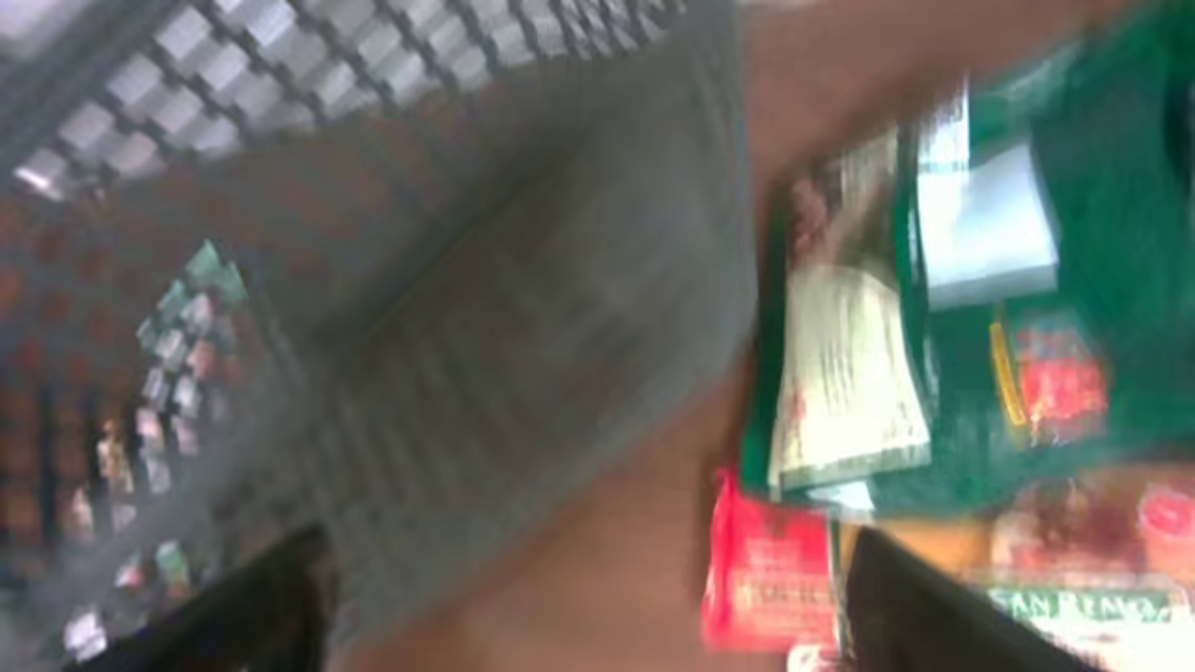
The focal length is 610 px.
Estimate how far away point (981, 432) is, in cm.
22.9
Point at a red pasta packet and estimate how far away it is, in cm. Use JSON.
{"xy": [766, 579], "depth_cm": 30.6}
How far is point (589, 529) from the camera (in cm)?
38.1
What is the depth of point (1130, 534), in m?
0.253
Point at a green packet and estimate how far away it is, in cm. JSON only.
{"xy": [1046, 243], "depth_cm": 23.9}
